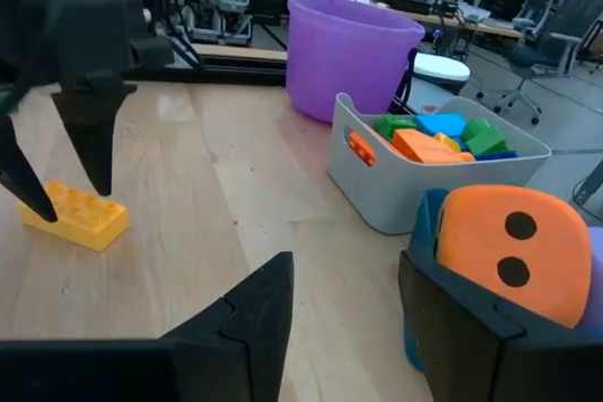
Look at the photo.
- How far must the jaws travel forward to reach the level of the orange dotted die (metres)? No need to be exact. Tell me briefly.
- Looks like 0.08 meters.
- Side offset from my fingertips to the orange dotted die (metres)? No need to be exact. Tell me briefly.
- Roughly 0.10 meters to the right.
